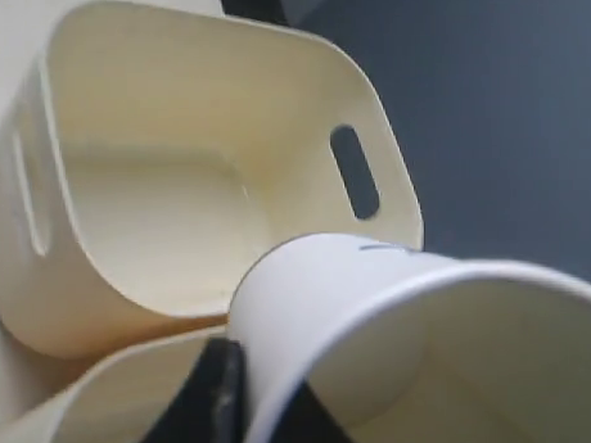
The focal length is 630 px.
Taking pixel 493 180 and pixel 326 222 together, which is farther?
pixel 493 180

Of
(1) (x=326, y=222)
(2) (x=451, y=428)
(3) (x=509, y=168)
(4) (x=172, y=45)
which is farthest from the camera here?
(3) (x=509, y=168)

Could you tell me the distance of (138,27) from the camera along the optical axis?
1.193 ft

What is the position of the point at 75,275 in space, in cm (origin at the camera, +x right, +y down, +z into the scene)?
(-9.4, 2.3, 26.6)

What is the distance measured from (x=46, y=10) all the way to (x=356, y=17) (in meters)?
0.461

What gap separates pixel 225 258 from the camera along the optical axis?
47.2 centimetres

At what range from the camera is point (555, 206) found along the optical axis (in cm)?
63.4

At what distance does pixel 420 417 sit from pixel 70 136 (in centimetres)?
33.8

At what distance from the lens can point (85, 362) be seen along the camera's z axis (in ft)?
1.240

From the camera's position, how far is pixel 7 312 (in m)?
0.339

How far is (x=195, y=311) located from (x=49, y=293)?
0.237ft

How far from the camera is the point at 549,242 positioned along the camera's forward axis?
640 millimetres

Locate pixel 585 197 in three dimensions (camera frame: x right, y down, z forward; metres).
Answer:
(0.267, -0.023, 0.614)

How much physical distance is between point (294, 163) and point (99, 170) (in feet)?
0.483

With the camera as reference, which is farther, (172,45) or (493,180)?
(493,180)

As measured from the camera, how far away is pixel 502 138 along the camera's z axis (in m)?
0.675

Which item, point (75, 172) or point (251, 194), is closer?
point (75, 172)

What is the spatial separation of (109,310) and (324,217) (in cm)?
21.9

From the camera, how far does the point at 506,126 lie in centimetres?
67.3

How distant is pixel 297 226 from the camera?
481mm

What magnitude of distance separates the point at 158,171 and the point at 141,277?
0.289 feet

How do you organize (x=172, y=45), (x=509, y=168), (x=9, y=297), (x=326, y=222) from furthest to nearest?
(x=509, y=168)
(x=326, y=222)
(x=172, y=45)
(x=9, y=297)

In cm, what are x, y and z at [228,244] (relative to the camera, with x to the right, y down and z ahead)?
(-5.1, 1.8, 48.0)
